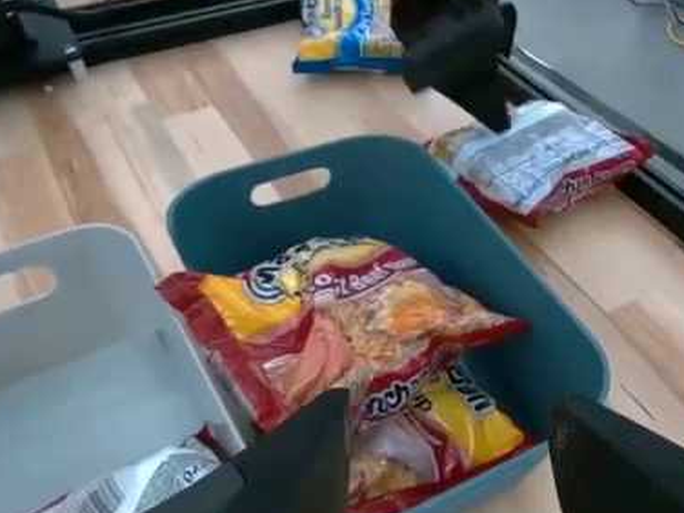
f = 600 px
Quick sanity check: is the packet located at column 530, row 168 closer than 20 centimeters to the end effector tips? nope
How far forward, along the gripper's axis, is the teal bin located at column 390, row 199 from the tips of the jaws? approximately 27.3 centimeters
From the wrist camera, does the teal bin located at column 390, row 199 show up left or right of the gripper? left
